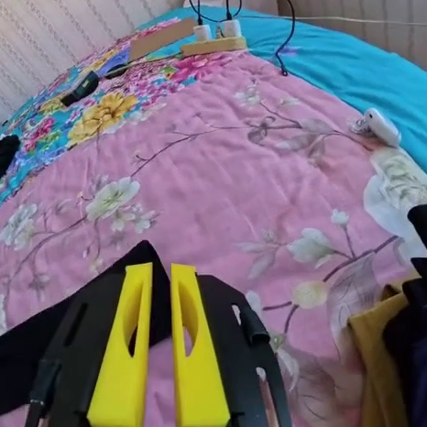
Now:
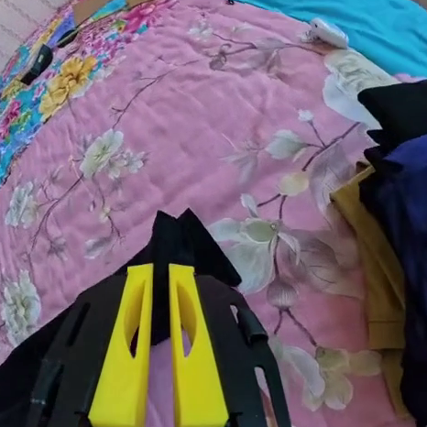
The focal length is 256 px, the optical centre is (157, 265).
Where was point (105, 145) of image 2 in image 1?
[118, 192]
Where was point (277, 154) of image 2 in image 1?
[299, 255]
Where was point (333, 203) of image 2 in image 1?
[348, 329]
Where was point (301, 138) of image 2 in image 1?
[329, 243]
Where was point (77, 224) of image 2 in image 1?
[65, 266]
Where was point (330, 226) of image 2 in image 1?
[338, 355]
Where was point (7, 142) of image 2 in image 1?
[29, 156]
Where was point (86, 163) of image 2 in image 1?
[93, 205]
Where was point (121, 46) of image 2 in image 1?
[164, 93]
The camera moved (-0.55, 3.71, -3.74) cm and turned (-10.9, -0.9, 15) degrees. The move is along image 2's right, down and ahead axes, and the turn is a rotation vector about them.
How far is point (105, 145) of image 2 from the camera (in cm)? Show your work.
Same point in image 1: (118, 192)
Lens distortion: too large to triangulate
Depth ≈ 42.0 cm
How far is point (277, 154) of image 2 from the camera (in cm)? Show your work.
Same point in image 1: (299, 255)
Lens distortion: too large to triangulate
Depth ≈ 26.1 cm
